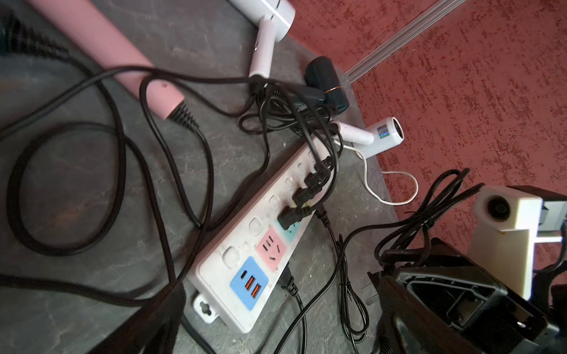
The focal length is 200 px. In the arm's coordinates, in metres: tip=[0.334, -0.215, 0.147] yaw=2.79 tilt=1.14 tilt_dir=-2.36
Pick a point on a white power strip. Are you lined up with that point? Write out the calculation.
White power strip: at (239, 266)
Going straight down, the gripper lands at: (183, 290)
Gap right in the picture ≈ 0.038 m
Gap up in the picture ≈ 0.019 m
Picture right, in the arm's axes = (cos(yaw), sin(yaw)) = (cos(2.79), sin(2.79)) = (-0.939, 0.344)
Picture up, in the arm's axes = (-sin(yaw), cos(yaw)) = (-0.344, -0.939)
Move = gap right · picture right + gap up · picture up = 0.038 · (-0.939, 0.344) + 0.019 · (-0.344, -0.939) = (-0.042, -0.005) m
Goal = tip + move = (0.334, -0.215) + (-0.042, -0.005) = (0.292, -0.220) m
Length of the move = √((-0.042)² + (-0.005)²) = 0.042 m
Lined up (within 0.02 m)? 0.042 ≥ 0.02, so no
